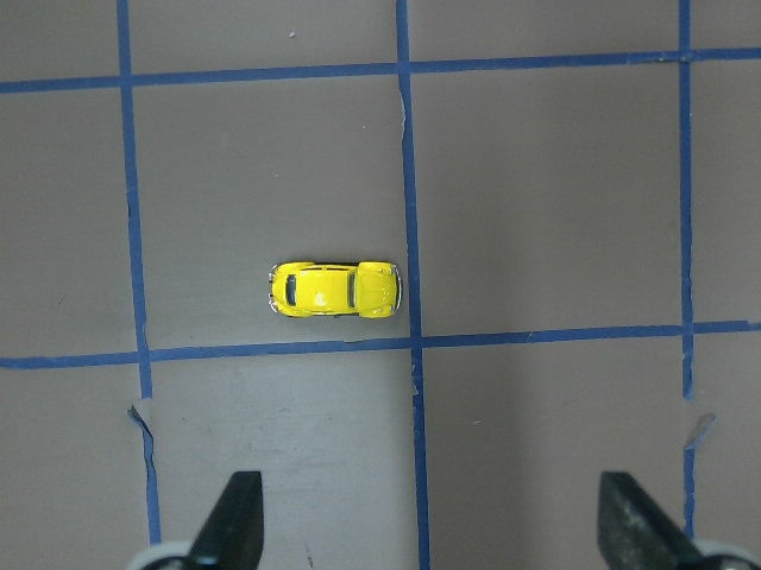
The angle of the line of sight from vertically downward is 3 degrees.
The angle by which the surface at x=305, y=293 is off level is 5 degrees.
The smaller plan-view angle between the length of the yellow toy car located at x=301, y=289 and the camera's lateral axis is 0 degrees.
